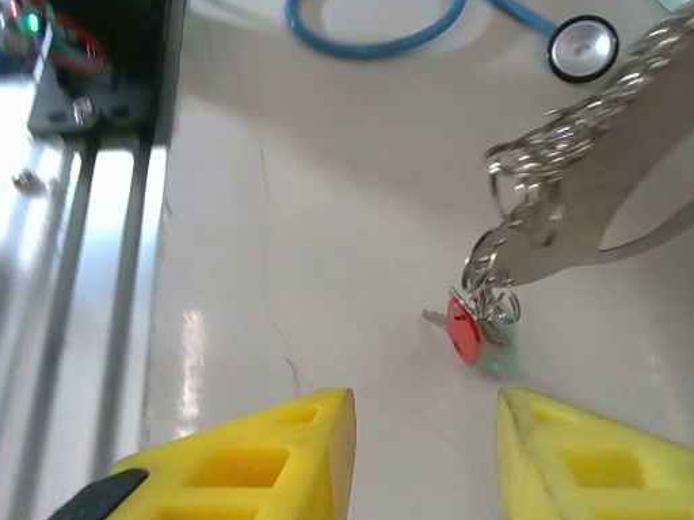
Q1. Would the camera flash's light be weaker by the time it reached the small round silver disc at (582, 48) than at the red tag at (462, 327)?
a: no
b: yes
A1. b

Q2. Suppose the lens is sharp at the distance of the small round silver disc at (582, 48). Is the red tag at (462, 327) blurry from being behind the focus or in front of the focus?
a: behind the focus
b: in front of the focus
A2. b

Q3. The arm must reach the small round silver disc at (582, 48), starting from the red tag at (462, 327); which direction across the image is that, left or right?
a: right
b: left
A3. a

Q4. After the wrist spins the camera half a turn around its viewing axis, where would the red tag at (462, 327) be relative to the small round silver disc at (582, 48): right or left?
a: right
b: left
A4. a

